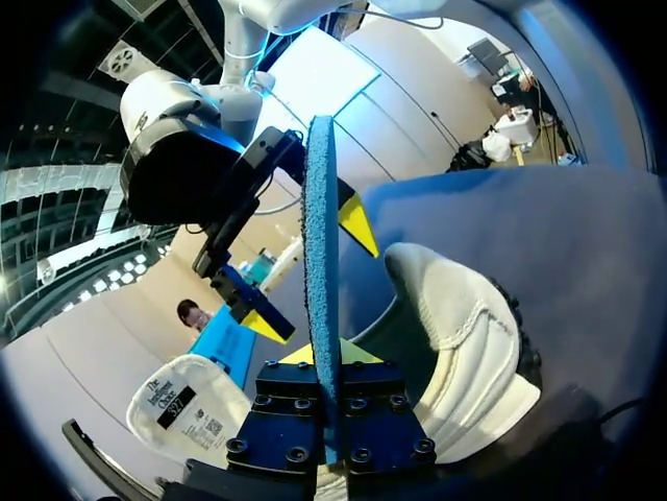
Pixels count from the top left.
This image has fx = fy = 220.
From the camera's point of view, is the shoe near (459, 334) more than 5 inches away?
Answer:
No
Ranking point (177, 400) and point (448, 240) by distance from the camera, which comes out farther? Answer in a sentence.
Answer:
Point (448, 240) lies farther out.
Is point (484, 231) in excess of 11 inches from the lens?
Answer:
No
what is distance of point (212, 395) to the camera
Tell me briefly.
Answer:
Roughly 4.1 inches.
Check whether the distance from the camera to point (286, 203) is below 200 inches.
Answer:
Yes
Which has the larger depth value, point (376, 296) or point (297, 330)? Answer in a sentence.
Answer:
Point (297, 330) is further.
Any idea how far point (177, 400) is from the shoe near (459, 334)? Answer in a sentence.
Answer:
I'd say 6.1 inches.
